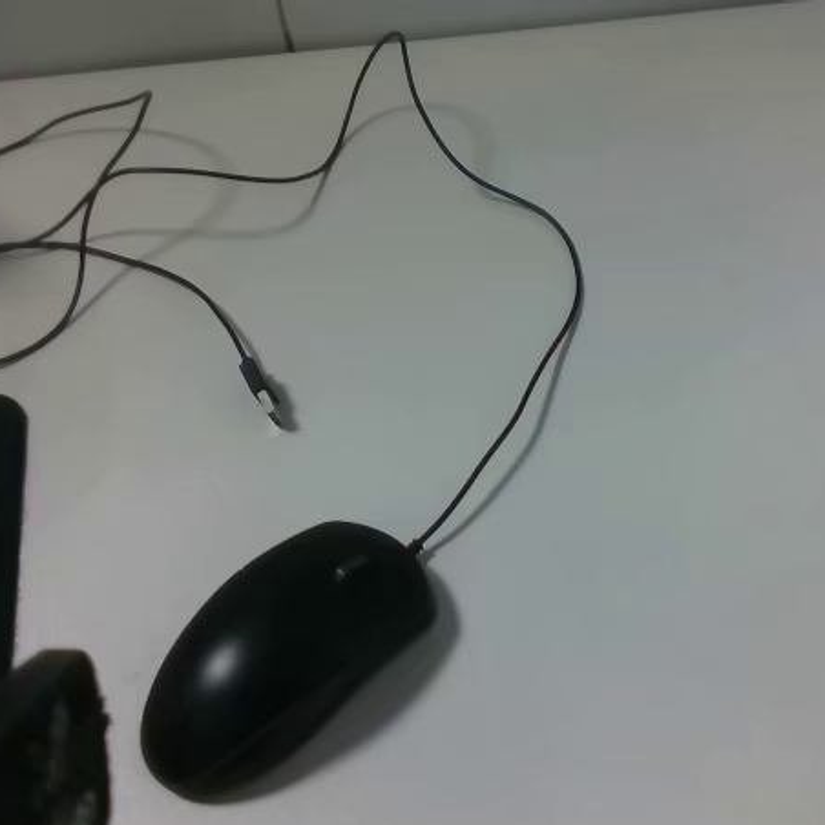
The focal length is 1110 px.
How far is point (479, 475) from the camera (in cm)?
45.1
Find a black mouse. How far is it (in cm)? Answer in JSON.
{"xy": [294, 656], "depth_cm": 36.8}
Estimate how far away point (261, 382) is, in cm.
47.7
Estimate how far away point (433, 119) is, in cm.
60.8
